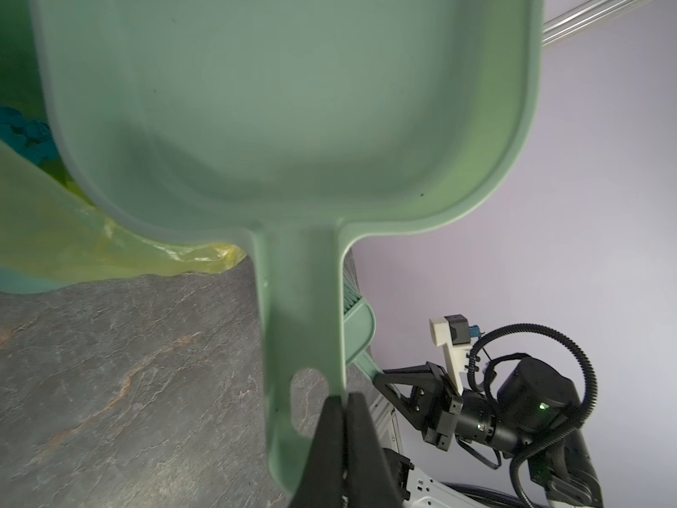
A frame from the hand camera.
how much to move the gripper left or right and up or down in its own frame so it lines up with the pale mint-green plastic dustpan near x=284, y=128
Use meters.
0.020 to the left, 0.077 up
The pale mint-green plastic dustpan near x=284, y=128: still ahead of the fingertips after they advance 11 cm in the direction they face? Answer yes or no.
no
